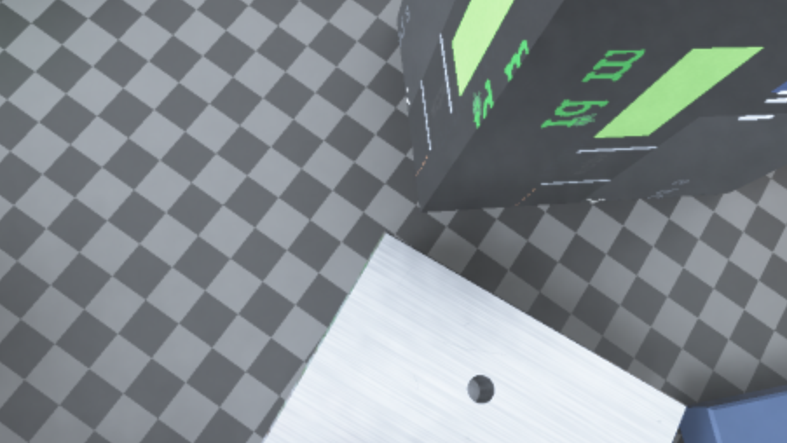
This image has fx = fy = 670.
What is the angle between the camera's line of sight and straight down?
18 degrees
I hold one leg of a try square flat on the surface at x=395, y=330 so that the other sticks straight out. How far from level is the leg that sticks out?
90 degrees
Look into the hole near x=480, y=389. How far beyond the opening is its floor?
0.5 inches
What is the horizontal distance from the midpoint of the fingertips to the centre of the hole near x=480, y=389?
1.7 inches
